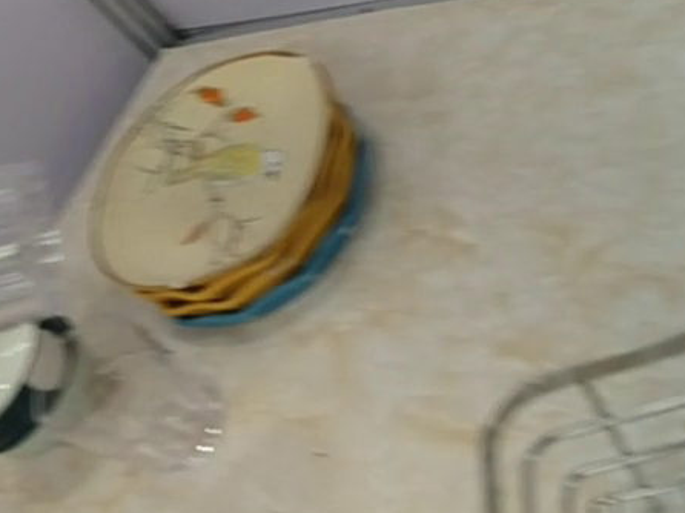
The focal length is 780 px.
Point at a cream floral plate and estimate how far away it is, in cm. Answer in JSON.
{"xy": [208, 178], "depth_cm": 55.0}
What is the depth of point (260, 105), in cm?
55.6
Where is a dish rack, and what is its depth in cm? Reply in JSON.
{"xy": [607, 453], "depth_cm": 32.5}
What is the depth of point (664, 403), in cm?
32.0
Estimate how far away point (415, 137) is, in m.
0.522
